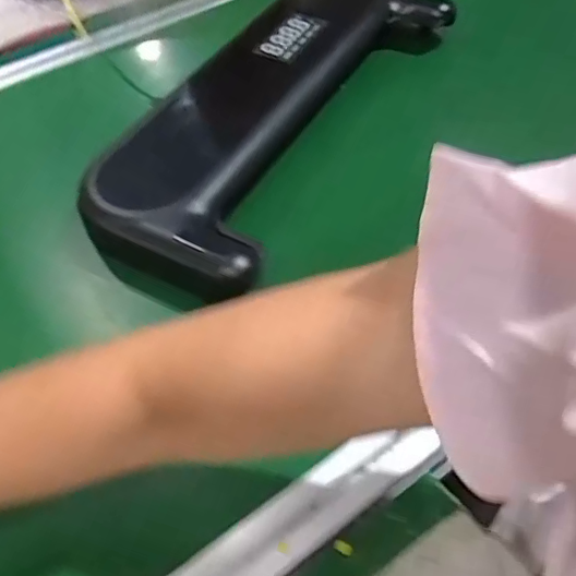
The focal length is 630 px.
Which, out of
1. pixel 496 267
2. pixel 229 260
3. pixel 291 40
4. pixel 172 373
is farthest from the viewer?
pixel 291 40

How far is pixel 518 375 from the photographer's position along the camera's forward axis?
19.6 centimetres

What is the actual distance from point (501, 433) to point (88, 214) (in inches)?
17.16

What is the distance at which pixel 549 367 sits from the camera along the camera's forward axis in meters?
0.183

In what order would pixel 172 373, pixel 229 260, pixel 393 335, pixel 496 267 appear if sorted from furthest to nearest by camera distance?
pixel 229 260, pixel 172 373, pixel 393 335, pixel 496 267

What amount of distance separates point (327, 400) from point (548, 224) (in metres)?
0.118

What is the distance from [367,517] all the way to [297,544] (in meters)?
0.048

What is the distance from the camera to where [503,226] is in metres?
0.203

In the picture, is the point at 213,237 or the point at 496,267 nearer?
the point at 496,267

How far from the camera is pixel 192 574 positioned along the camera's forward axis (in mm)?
409

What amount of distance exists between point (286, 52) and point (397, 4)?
0.165m

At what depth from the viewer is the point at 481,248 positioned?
0.210 meters

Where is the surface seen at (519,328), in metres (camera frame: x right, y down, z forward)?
(0.074, 0.013, 0.197)

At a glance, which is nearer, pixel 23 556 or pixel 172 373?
pixel 172 373

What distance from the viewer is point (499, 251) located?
0.672 ft

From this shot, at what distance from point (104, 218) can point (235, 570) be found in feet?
0.988

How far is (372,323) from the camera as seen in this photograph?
24.8 cm

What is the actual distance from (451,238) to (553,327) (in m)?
0.048

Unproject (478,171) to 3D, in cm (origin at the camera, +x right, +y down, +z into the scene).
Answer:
(6.5, -4.0, 20.9)

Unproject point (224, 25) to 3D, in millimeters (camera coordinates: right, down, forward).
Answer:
(-92, -376, 882)

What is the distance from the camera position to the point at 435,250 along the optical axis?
223mm

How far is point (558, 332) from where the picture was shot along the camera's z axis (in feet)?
0.610

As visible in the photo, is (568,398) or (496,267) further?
(496,267)
